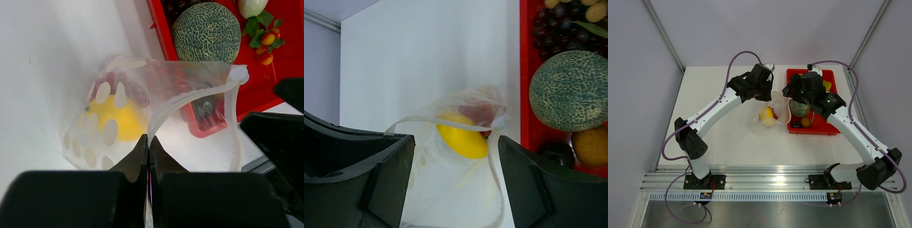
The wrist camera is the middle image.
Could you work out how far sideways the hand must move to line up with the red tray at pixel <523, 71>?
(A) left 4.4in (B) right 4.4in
(B)
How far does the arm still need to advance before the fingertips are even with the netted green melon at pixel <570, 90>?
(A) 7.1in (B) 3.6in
(B)
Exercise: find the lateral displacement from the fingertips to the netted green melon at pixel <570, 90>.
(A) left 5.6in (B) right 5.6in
(B)
